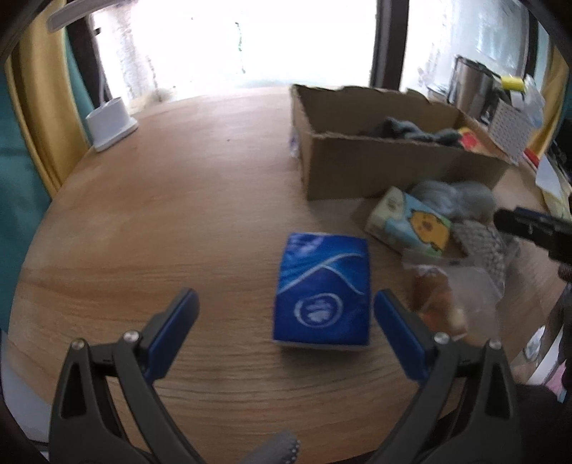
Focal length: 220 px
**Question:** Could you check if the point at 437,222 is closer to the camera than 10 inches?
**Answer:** yes

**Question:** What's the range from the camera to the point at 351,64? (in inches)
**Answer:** 17.8 inches.

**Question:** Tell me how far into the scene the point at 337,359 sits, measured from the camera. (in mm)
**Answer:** 112 millimetres from the camera.

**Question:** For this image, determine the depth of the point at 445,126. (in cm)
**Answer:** 23.4 centimetres from the camera.

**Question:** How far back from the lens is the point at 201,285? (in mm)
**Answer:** Maybe 144 millimetres.

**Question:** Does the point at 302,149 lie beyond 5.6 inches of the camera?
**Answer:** yes

